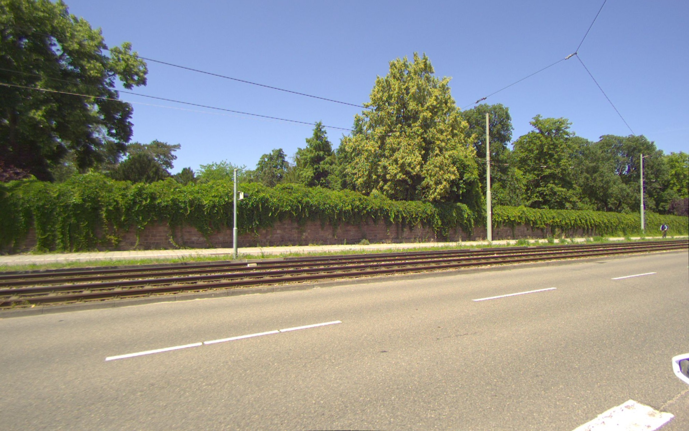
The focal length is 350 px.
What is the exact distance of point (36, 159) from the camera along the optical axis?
1702 centimetres

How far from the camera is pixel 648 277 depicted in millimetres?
9524

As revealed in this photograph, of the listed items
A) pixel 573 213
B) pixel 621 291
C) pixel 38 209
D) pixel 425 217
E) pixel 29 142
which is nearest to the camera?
pixel 621 291

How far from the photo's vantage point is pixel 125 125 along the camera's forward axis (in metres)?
21.5

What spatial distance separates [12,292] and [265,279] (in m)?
5.41

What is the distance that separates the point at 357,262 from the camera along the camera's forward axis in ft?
41.5

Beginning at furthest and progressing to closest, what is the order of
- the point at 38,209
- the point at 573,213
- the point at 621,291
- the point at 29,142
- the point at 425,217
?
the point at 573,213
the point at 425,217
the point at 29,142
the point at 38,209
the point at 621,291

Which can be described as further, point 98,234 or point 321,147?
point 321,147

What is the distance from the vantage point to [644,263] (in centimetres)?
1324

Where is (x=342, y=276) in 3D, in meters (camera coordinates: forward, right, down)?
(9.91, -0.12, 1.56)

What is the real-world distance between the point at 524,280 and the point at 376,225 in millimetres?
16010

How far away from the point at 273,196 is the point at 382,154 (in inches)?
449

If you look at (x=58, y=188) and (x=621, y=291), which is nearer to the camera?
(x=621, y=291)

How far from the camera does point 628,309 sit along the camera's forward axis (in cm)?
602

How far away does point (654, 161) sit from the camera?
5921cm

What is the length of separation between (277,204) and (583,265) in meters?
14.9

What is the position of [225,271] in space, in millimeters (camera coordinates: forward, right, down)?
(10240, -3519, 1477)

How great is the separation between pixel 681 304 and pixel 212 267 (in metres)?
11.6

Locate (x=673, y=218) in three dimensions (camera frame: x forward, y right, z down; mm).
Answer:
(54324, 50241, 136)

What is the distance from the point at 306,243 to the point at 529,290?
1438 cm

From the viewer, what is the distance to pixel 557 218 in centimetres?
3685

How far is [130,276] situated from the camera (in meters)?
10.3
